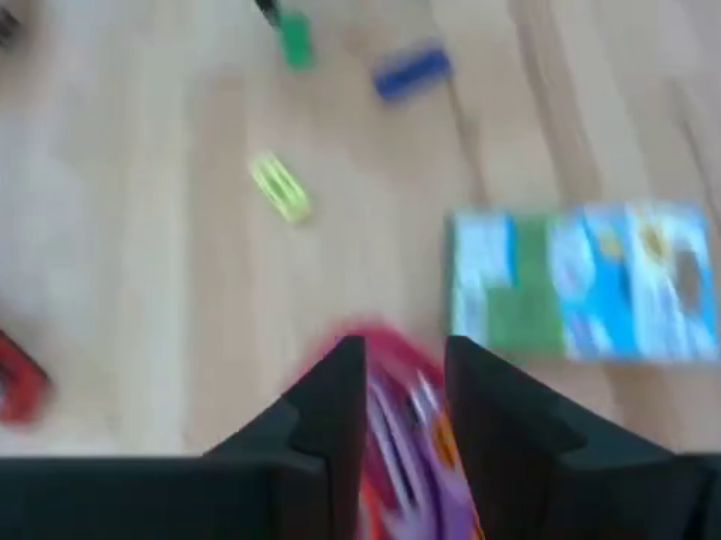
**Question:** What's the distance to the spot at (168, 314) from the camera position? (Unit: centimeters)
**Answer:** 31.1 cm

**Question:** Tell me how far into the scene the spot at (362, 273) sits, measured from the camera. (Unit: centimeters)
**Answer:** 28.5 cm

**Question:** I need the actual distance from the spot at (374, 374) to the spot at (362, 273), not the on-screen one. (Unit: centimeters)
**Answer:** 6.5 cm

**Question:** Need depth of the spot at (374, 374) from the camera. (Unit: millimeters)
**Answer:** 244 mm

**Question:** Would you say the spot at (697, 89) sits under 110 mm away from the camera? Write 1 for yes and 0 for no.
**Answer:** 0

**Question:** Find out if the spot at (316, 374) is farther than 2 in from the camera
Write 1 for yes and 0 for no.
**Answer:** 1

